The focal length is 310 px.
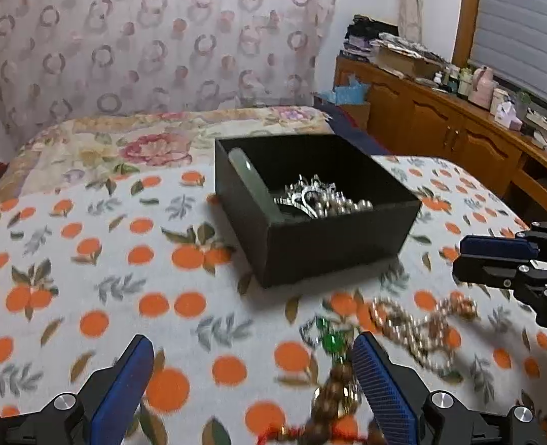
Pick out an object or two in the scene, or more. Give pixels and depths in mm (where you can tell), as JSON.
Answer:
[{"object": "small green gem pendant", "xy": [328, 342], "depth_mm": 178}, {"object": "pale pearl strand", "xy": [412, 327]}]

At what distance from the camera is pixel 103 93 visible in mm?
1655

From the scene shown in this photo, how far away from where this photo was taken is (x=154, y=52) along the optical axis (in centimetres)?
164.6

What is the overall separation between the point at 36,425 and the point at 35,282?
18.3 cm

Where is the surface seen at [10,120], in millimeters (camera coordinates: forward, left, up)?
(1427, 1699, 741)

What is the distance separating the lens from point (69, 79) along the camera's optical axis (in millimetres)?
1499

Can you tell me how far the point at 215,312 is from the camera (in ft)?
0.617

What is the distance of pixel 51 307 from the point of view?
0.169 metres

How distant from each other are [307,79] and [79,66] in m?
1.539

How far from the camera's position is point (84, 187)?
0.288m

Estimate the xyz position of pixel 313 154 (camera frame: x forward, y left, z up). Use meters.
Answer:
(0.303, -0.040, 0.068)

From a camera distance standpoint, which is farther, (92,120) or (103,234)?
(92,120)

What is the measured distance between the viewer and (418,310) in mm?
206

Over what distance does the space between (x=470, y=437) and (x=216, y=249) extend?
8.16 inches

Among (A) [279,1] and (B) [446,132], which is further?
(A) [279,1]

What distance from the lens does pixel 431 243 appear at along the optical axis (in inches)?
10.79

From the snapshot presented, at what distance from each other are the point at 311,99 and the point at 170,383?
2290mm

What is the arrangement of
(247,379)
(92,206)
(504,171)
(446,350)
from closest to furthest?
(247,379), (446,350), (92,206), (504,171)
